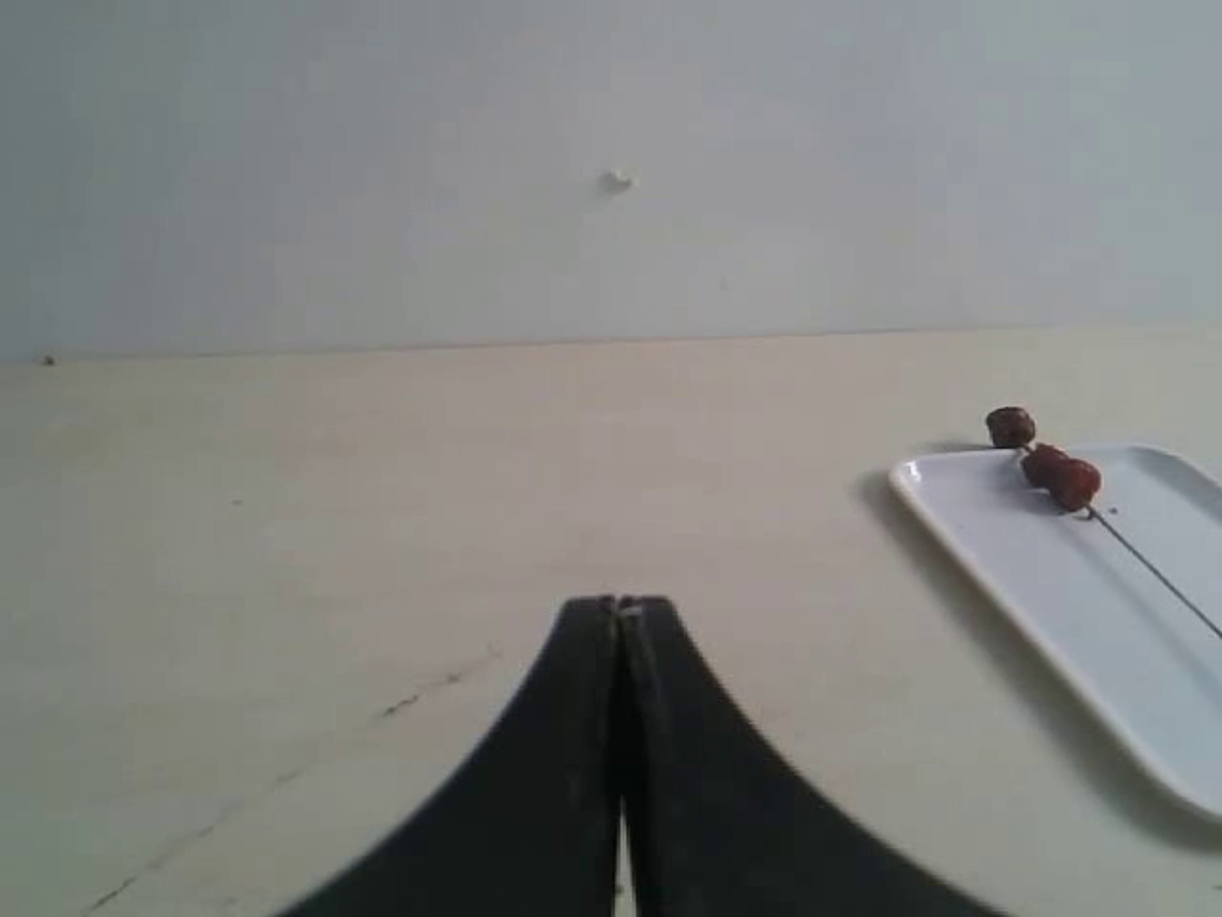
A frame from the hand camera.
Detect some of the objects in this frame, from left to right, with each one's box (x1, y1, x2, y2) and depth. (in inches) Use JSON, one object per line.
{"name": "white tray", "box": [890, 443, 1222, 820], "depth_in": 16.7}
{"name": "red skewer", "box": [987, 407, 1222, 640], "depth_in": 23.0}

